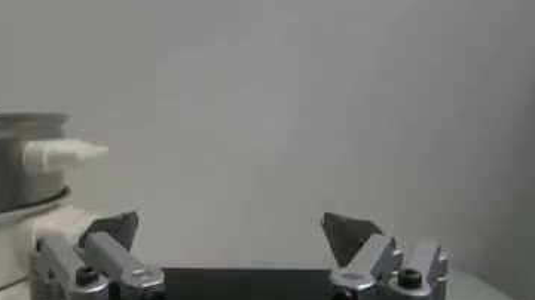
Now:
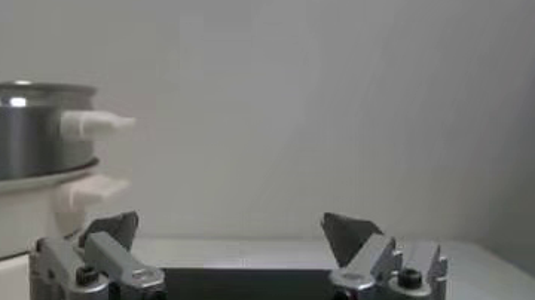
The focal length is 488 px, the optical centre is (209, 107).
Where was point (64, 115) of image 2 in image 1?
[27, 146]
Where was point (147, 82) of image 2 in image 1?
[133, 104]
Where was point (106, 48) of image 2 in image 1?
[90, 69]
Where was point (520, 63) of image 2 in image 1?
[515, 85]
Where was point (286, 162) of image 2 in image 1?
[275, 187]
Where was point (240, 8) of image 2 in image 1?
[227, 29]
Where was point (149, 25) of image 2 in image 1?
[134, 47]
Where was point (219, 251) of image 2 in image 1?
hidden
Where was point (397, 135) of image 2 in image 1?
[390, 159]
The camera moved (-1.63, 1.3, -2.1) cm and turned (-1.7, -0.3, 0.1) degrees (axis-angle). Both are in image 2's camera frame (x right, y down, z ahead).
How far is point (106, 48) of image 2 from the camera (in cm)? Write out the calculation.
Same point in image 1: (90, 69)
Lens distortion: small
Corrected for the turn = (90, 69) rotated by (1.7, 0.3, -0.1) degrees = (92, 55)
Shift in x = 92 - 106 = -14 px
Pixels from centre = 92 - 209 = -117 px
Depth = (focal length × move right - pixels from centre × move ahead) / shift = (488 × (-1.63) - (-117) × (-2.1)) / (-14) = (-795.44 - 245.7) / (-14) = -1041.14 / (-14) = 74.4 cm
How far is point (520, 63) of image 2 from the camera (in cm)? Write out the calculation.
Same point in image 1: (515, 85)
Lens distortion: small
Corrected for the turn = (515, 85) rotated by (1.7, 0.3, -0.1) degrees = (519, 70)
Shift in y = 70 - 63 = 7 px, too small to triangulate
Estimated depth ≈ 78.1 cm
